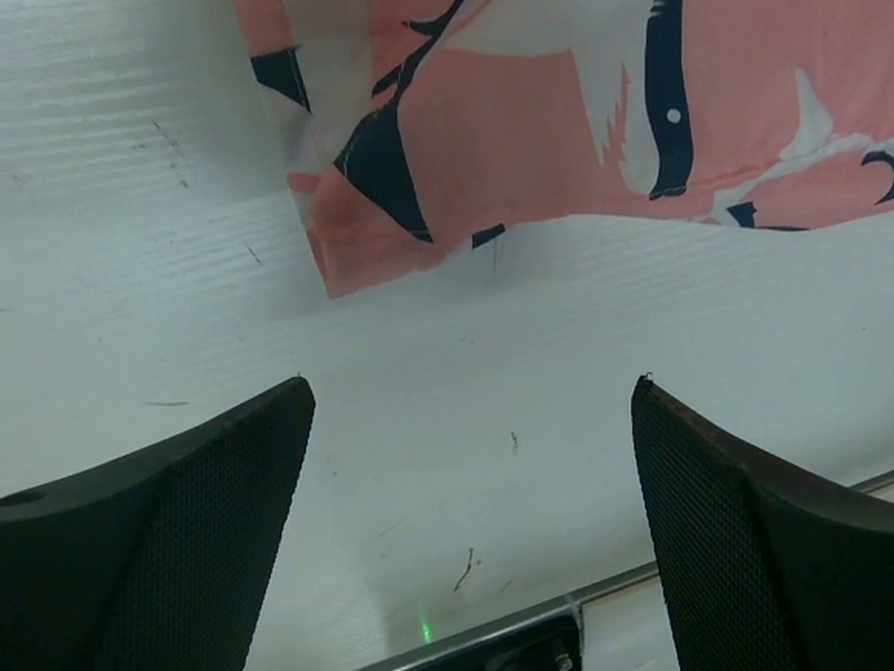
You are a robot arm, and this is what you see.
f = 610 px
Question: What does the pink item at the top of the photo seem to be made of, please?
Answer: Thin woven fabric

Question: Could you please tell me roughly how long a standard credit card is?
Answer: About 8.6 centimetres

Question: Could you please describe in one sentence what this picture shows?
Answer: A patterned pink, white and dark navy cloth lies on a scuffed white surface, seen from above between two dark gripper fingers.

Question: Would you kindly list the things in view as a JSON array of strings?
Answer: ["patterned cloth", "white surface with dark scuff marks", "two dark gripper fingers", "metallic edge strip", "dark object at the bottom edge", "small green light spot"]

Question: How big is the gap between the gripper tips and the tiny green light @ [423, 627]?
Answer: Approx. 27.6 cm.

